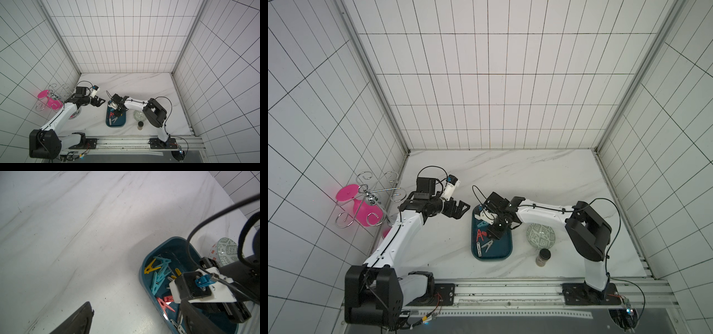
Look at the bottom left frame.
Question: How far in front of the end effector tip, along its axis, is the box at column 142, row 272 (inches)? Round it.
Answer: 3 inches

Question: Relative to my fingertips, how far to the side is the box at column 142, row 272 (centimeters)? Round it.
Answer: 2 centimeters to the right

